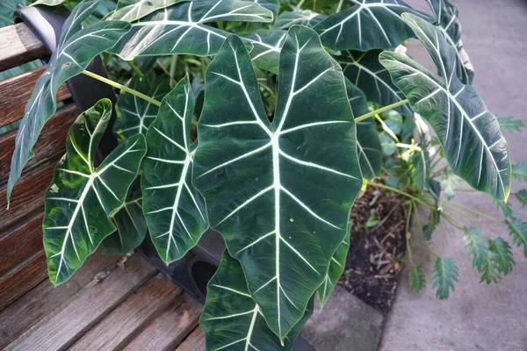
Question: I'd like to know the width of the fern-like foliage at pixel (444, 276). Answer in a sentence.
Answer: Side to side, the width of the fern-like foliage at pixel (444, 276) is about 5.0 centimetres.

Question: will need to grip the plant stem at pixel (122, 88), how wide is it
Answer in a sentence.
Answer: The real-world width of the plant stem at pixel (122, 88) is close to 0.8 centimetres.

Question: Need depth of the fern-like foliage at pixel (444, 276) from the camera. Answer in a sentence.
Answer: In this image, the depth of the fern-like foliage at pixel (444, 276) is roughly 120.0 centimetres.

